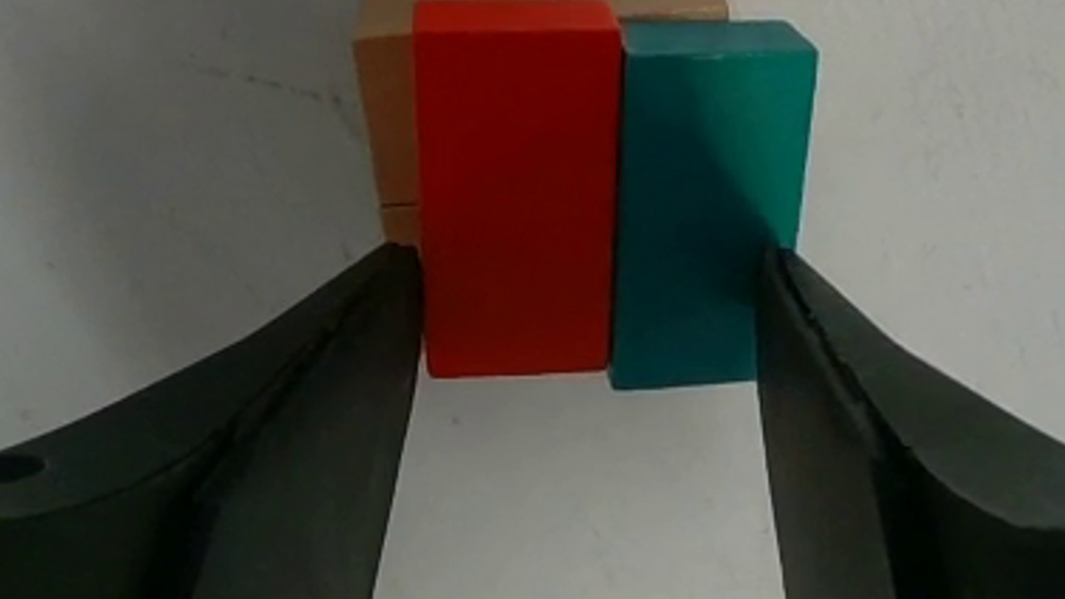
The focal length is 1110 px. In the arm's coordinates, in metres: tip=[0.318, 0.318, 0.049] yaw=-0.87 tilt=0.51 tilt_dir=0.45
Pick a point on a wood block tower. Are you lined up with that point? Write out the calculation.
Wood block tower: at (577, 173)
Where the gripper would land: (586, 270)
Error right in the image ≈ -0.001 m
Error up in the image ≈ 0.016 m
Image right, in the arm's axes = (cos(yaw), sin(yaw)) = (cos(-0.87), sin(-0.87)) = (0.645, -0.764)
Image up, in the arm's axes = (-sin(yaw), cos(yaw)) = (0.764, 0.645)
Move = error right × image right + error up × image up = -0.001 × (0.645, -0.764) + 0.016 × (0.764, 0.645) = (0.012, 0.011) m
Target = tip + move = (0.318, 0.318) + (0.012, 0.011) = (0.330, 0.329) m
Length of the move = √(0.012² + 0.011²) = 0.016 m
Lined up (within 0.02 m)? 0.016 < 0.02, so yes
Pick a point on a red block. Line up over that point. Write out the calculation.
Red block: at (515, 187)
Where the gripper would land: (586, 270)
Error right in the image ≈ -0.010 m
Error up in the image ≈ 0.013 m
Image right, in the arm's axes = (cos(yaw), sin(yaw)) = (cos(-0.87), sin(-0.87)) = (0.645, -0.764)
Image up, in the arm's axes = (-sin(yaw), cos(yaw)) = (0.764, 0.645)
Move = error right × image right + error up × image up = -0.010 × (0.645, -0.764) + 0.013 × (0.764, 0.645) = (0.003, 0.016) m
Target = tip + move = (0.318, 0.318) + (0.003, 0.016) = (0.321, 0.334) m
Length of the move = √(0.003² + 0.016²) = 0.016 m
Lined up already (within 0.02 m)? 0.016 < 0.02, so yes
